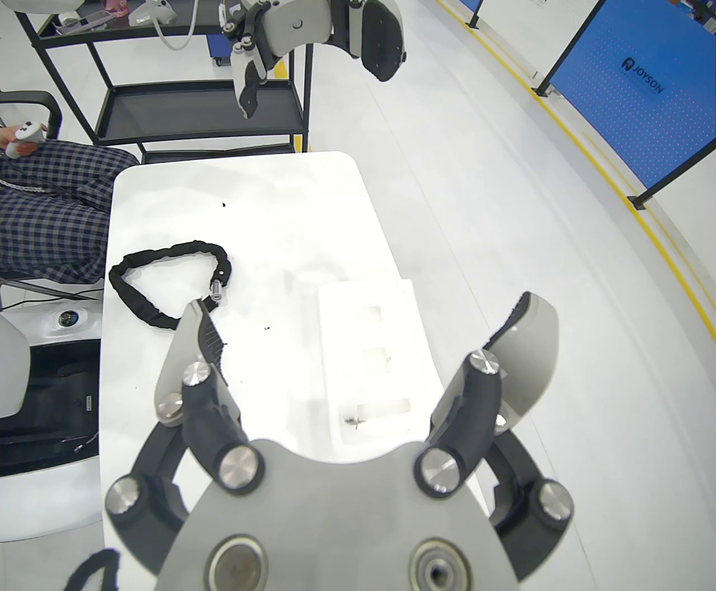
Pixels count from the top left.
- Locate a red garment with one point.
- Not in the image.
